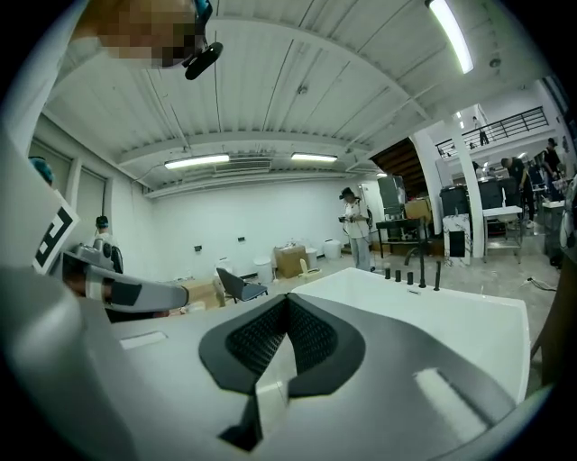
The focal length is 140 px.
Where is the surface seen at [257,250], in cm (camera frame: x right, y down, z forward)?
(-79.6, 55.9, 356.9)

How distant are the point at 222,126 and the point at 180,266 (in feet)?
10.867

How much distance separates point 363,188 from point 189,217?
6017 mm

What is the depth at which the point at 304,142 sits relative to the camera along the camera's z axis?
2366mm

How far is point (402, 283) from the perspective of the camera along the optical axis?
0.803 metres

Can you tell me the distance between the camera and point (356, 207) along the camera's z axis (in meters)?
2.138

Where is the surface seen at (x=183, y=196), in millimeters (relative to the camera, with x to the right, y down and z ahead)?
(-2758, -887, 3060)

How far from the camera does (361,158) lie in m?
3.311

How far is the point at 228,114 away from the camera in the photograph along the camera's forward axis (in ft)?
5.061

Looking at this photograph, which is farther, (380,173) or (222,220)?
(380,173)

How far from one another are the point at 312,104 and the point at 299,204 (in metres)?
2.670

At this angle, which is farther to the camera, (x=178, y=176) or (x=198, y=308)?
(x=178, y=176)

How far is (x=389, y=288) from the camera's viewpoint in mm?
878

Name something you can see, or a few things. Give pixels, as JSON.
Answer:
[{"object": "tub", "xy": [433, 316]}]

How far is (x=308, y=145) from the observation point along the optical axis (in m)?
2.776

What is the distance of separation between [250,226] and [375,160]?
162.66 inches

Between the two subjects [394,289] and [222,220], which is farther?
[222,220]

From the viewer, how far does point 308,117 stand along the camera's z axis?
6.276 feet
